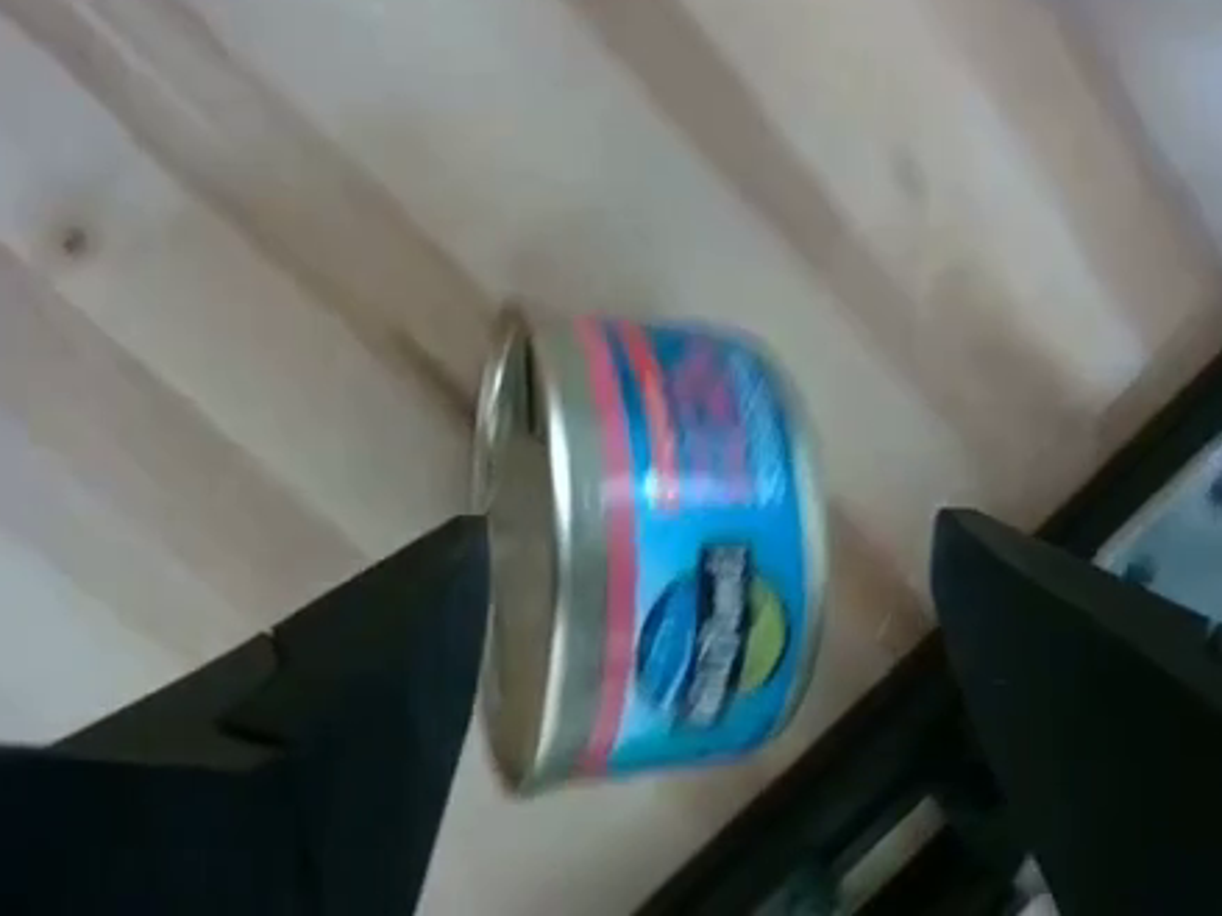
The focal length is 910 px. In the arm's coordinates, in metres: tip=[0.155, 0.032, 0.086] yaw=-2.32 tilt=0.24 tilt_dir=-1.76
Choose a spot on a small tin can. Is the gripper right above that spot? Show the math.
Small tin can: pixel (649, 552)
Going straight down, the gripper lands at: (702, 518)
Gap right in the picture ~ -0.008 m
Gap up in the picture ~ -0.003 m
Picture right, in the arm's axes = (cos(yaw), sin(yaw)) = (cos(-2.32), sin(-2.32)) = (-0.681, -0.732)
Picture up, in the arm's axes = (-sin(yaw), cos(yaw)) = (0.732, -0.681)
Move = gap right * picture right + gap up * picture up = -0.008 * (-0.681, -0.732) + (-0.003) * (0.732, -0.681) = (0.003, 0.008) m
Goal = tip + move = (0.155, 0.032) + (0.003, 0.008) = (0.158, 0.040) m
Length of the move = sqrt(0.003**2 + 0.008**2) = 0.009 m
Lined up (within 0.02 m)? 0.009 < 0.02, so yes
